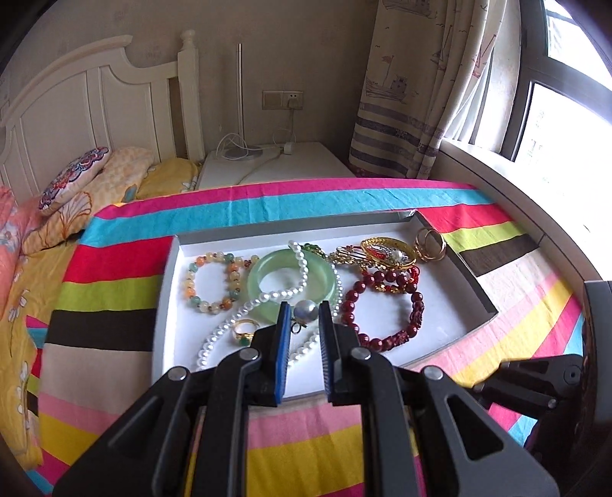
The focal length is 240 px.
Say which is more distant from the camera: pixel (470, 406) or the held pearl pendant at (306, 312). held pearl pendant at (306, 312)
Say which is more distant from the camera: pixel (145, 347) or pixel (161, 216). pixel (161, 216)
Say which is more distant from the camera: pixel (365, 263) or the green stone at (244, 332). pixel (365, 263)
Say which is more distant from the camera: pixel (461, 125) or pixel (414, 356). pixel (461, 125)
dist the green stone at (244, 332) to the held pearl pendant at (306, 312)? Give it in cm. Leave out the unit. 8.1
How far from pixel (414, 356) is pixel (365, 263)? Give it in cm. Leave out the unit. 10.3
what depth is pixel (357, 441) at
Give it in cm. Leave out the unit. 12.1
